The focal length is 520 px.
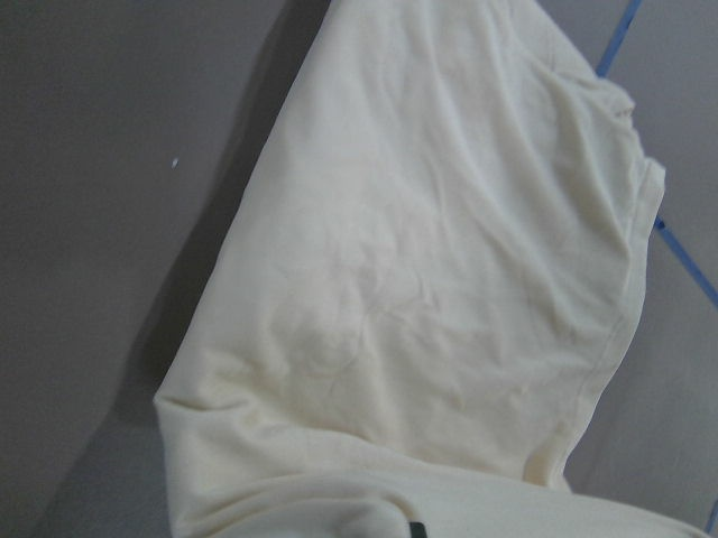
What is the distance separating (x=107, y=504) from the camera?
224 millimetres

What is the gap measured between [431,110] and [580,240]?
151mm

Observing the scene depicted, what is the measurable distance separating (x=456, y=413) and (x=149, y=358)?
17.1 cm

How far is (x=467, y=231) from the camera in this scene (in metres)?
0.297

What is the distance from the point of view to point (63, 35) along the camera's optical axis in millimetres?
196

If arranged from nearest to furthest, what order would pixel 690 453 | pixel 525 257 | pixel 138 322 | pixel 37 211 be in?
pixel 37 211 < pixel 138 322 < pixel 525 257 < pixel 690 453

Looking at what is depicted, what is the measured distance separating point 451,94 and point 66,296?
0.207 metres

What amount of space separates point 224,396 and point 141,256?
0.225 ft

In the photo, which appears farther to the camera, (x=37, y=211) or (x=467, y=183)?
(x=467, y=183)

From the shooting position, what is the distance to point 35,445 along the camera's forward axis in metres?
0.208

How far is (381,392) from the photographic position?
26.8 centimetres

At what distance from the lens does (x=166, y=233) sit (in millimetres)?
221

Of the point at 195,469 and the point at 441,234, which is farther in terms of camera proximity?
the point at 441,234

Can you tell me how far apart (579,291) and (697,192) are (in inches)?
6.57

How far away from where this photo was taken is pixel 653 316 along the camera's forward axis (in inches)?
16.31

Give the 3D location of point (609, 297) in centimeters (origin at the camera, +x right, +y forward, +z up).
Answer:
(17.8, 37.1, -1.8)

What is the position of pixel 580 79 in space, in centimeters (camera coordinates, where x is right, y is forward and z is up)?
(14.1, 33.3, 12.4)

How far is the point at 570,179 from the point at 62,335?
0.984 feet

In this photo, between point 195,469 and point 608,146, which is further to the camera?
point 608,146

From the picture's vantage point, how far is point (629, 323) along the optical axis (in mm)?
381

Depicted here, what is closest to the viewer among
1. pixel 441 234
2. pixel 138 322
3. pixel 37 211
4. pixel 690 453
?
pixel 37 211

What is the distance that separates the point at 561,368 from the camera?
13.80 inches

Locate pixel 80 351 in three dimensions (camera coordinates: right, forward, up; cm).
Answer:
(-11.3, 21.1, -3.2)
